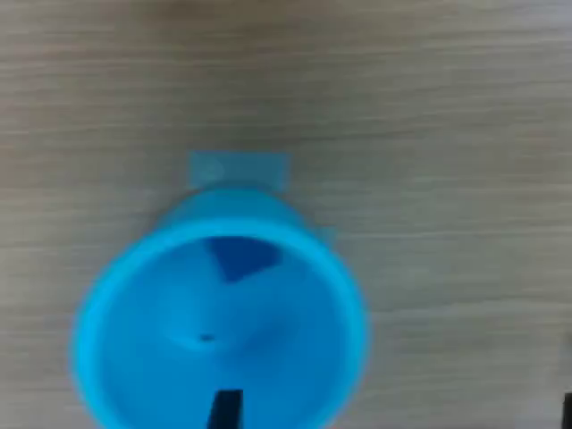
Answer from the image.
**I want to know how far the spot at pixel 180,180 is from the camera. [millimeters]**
Roughly 246 mm.

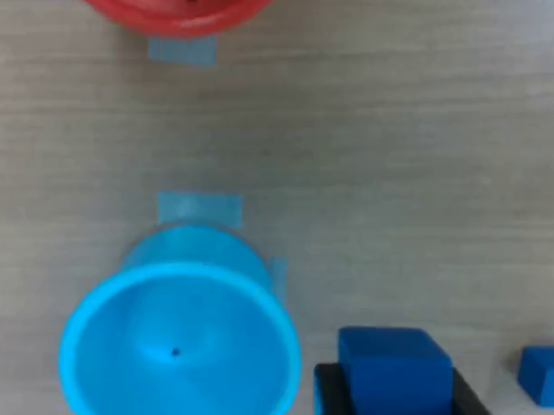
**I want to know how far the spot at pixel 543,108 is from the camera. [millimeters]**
Roughly 286 mm.

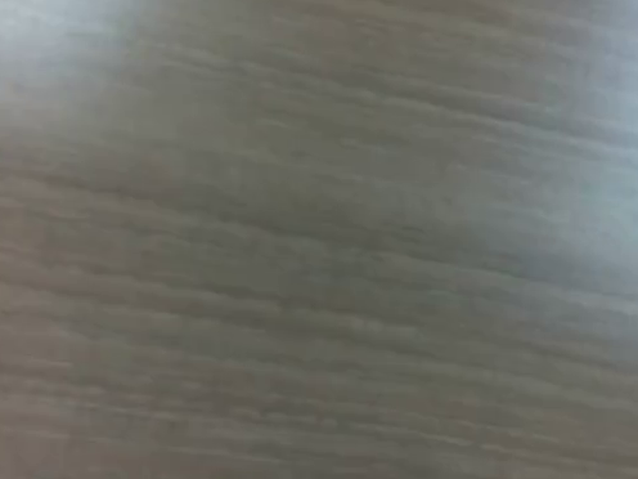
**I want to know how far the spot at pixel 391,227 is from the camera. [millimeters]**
Roughly 191 mm.

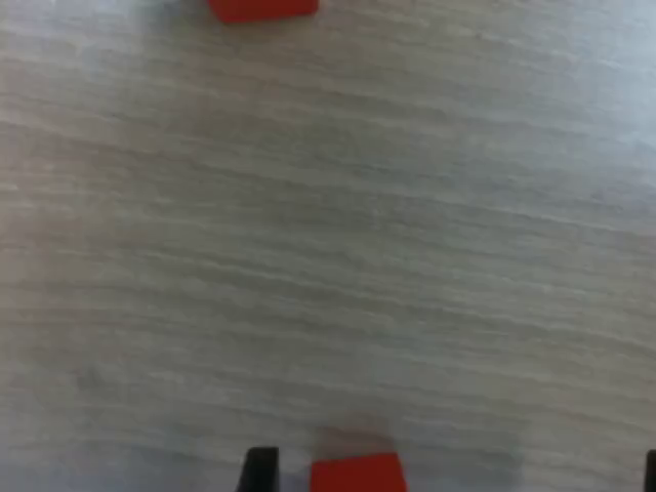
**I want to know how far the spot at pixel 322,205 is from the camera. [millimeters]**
Roughly 170 mm.

